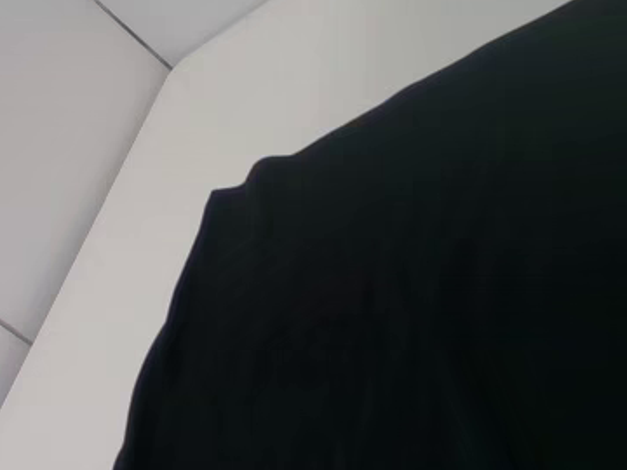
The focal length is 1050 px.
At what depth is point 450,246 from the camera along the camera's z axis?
1.993 ft

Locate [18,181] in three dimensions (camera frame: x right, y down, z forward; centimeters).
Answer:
(-31.4, -5.6, 110.3)

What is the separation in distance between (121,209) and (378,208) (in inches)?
18.48

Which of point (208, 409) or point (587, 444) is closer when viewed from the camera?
point (587, 444)

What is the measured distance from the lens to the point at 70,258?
1.128m

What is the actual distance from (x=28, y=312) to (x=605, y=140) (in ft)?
2.252

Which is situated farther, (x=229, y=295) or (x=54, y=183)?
(x=54, y=183)

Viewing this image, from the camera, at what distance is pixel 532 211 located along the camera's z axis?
574mm

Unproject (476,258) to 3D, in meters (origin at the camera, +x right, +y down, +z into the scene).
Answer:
(0.088, 0.013, 0.582)

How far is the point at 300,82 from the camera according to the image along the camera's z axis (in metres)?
0.948

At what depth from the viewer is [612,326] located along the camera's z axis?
18.92 inches

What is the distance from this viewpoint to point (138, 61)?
1.262 metres

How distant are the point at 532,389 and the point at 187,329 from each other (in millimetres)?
352

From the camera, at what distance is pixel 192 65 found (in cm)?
122.7

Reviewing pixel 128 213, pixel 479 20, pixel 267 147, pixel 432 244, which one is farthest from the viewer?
pixel 128 213

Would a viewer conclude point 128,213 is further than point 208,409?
Yes

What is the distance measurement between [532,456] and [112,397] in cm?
44.3

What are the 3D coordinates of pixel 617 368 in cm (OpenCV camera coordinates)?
(12.8, 5.6, 46.2)

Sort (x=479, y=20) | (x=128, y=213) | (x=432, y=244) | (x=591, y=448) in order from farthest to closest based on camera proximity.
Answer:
(x=128, y=213)
(x=479, y=20)
(x=432, y=244)
(x=591, y=448)

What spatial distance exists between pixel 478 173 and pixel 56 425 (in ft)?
1.438

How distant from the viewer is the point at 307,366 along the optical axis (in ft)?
2.086

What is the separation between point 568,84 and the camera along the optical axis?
626 mm

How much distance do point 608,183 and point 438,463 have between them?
0.165 meters
